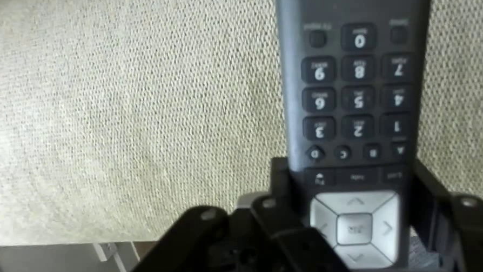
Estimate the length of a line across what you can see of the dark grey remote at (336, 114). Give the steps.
Real size ≈ 4.5 cm
Edges: (286, 117), (418, 111)
Size in the image = √((418 - 286)² + (117 - 111)²) = 132 px
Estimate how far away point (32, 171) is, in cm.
33.4
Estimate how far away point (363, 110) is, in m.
0.13
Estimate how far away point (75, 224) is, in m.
0.36
